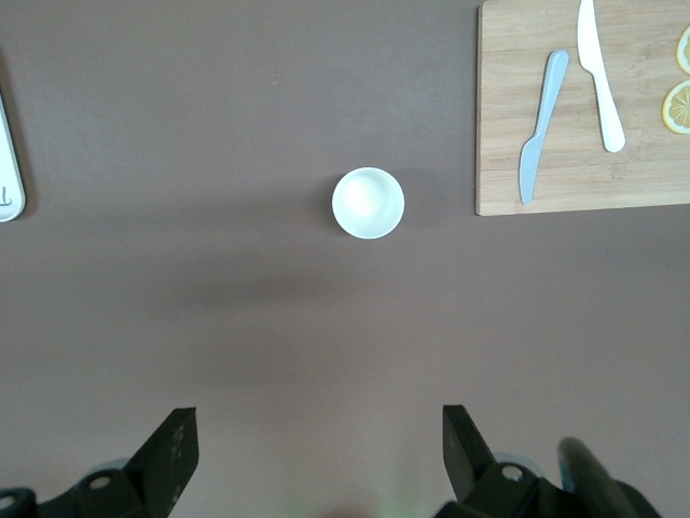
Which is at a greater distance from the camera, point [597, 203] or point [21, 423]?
Point [21, 423].
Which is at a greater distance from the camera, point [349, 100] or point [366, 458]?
Point [366, 458].
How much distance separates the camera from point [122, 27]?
47.4cm.
